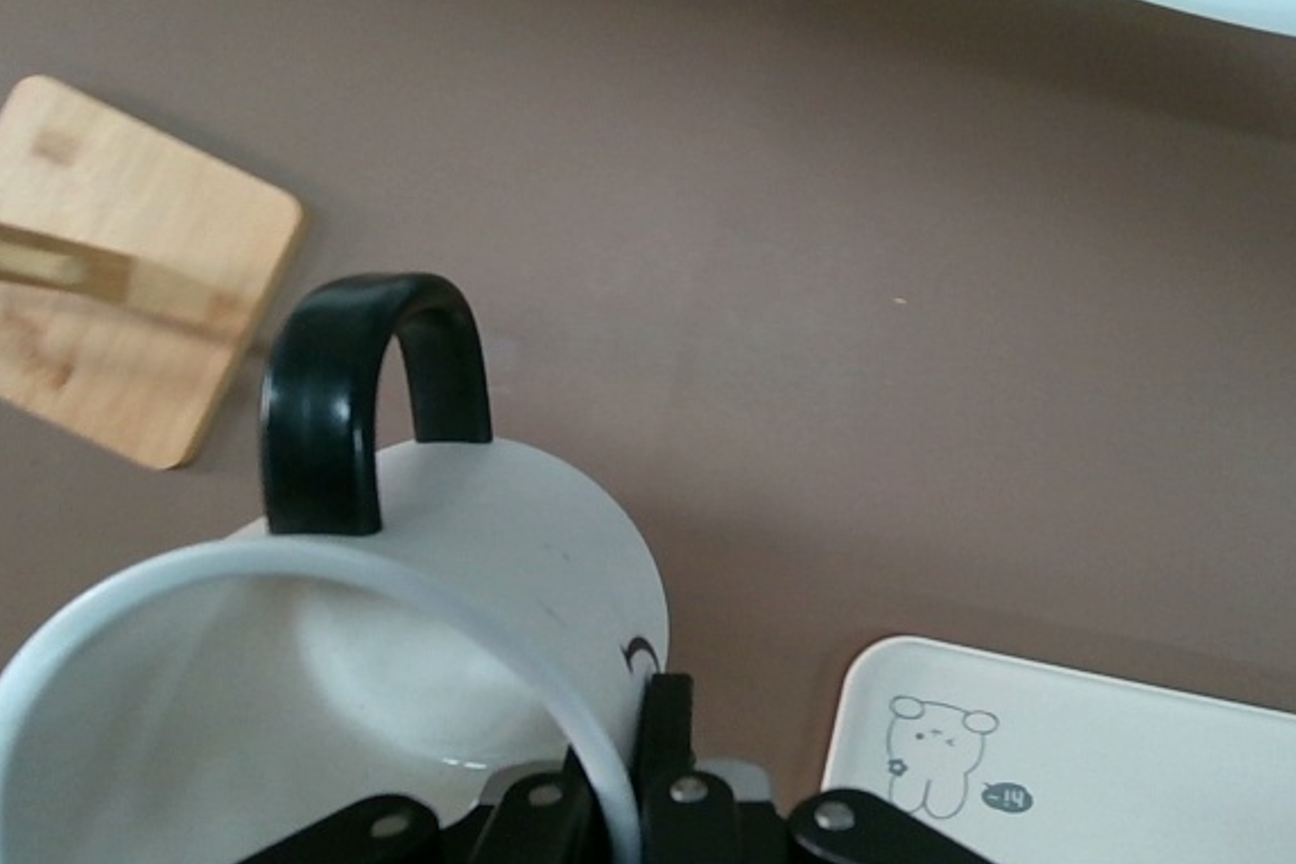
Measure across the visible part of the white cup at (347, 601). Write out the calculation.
Actual size ≈ 9.9 cm
Edges: (73, 601), (663, 601)
Size in pixels = 663 − 73 = 590 px
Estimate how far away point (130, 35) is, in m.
0.464
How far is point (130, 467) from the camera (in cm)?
46.2
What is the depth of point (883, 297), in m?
0.475
